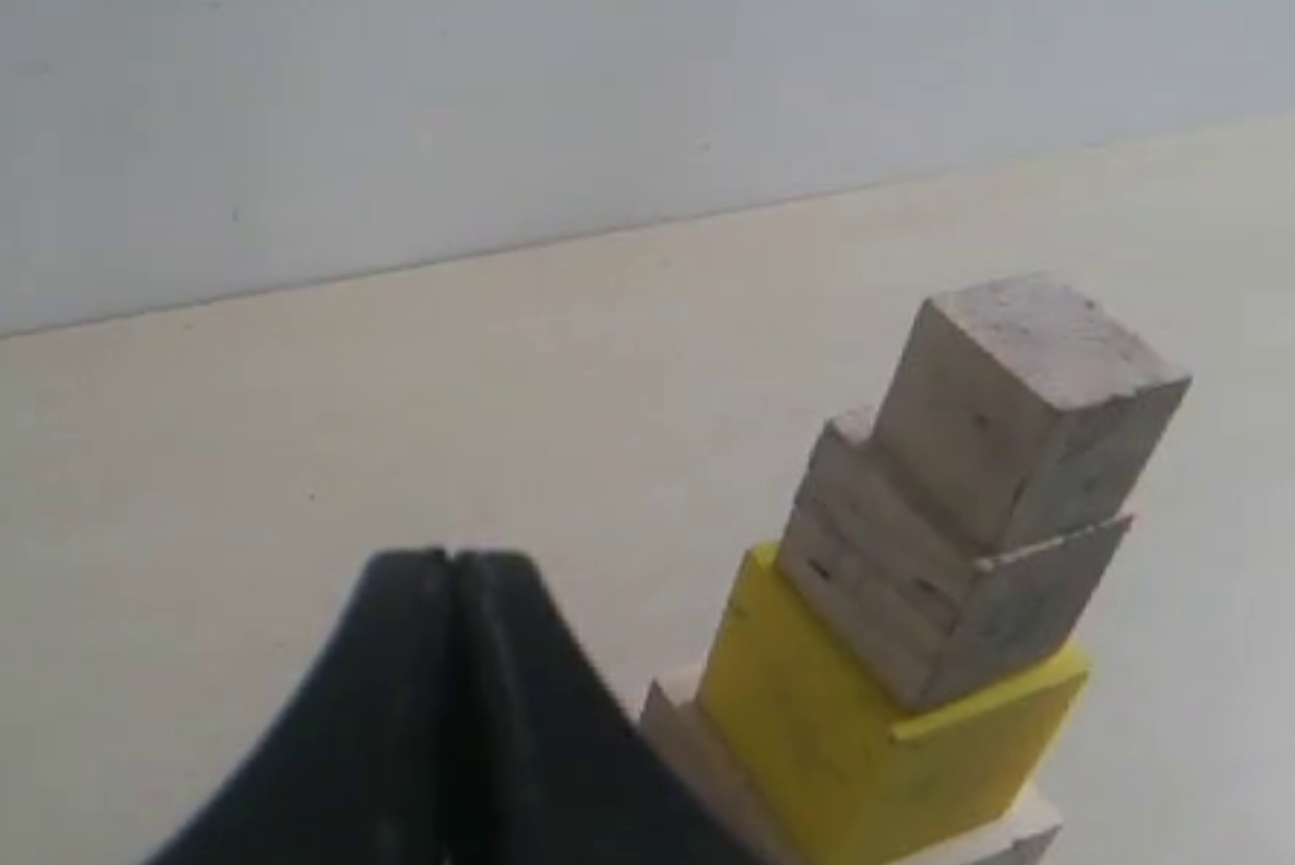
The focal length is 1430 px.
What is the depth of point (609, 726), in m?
0.088
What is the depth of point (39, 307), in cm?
59.5
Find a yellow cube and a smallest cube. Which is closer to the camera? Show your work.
Yellow cube: at (871, 779), depth ≈ 33.4 cm
Smallest cube: at (1025, 412), depth ≈ 28.6 cm
Depths: 28.6 < 33.4
Closer to the camera: smallest cube
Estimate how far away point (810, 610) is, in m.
0.350
